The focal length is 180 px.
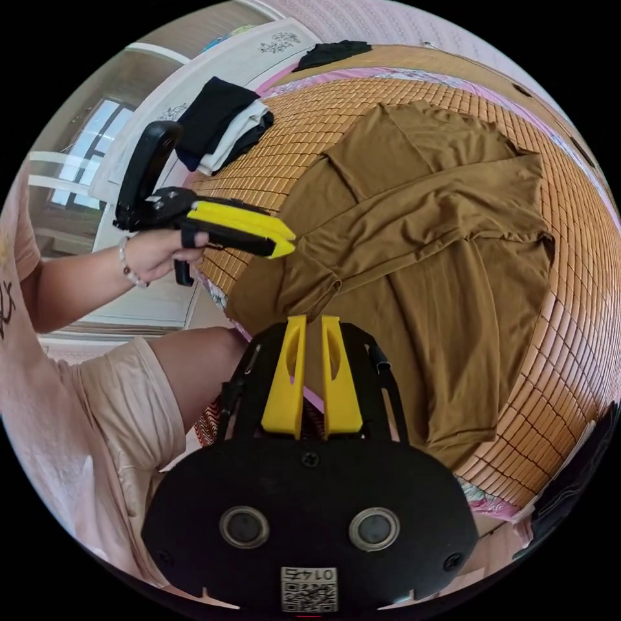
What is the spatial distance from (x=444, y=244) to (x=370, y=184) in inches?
4.99

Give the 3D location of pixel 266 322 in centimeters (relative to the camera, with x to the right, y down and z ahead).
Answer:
(-6.0, 0.7, 23.8)

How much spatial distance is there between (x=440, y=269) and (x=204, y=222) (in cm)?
22.3

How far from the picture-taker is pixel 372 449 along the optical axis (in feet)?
0.15

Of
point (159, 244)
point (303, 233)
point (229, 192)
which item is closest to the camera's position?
point (159, 244)

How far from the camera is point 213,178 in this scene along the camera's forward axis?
419 mm

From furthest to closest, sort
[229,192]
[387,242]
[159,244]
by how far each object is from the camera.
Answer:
[229,192]
[387,242]
[159,244]

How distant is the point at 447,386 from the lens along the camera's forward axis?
135 millimetres

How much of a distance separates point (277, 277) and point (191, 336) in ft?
0.61

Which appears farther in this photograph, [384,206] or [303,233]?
[303,233]

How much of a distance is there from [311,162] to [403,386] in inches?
14.10

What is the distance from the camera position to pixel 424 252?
6.15 inches

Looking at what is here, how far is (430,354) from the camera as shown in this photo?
0.15 metres

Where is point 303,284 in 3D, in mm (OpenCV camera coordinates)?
(-10, -40, 216)

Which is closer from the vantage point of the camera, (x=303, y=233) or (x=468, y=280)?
(x=468, y=280)

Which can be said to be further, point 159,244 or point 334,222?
point 334,222

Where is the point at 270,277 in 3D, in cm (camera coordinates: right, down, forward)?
(-5.9, -5.6, 24.7)

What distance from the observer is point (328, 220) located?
0.22 metres

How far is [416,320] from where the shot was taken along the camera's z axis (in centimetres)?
15.6

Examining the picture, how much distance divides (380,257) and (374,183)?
0.12 meters

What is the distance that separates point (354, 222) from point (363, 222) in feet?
0.04

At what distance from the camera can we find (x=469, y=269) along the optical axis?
5.27 inches

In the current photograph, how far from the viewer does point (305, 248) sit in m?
0.22
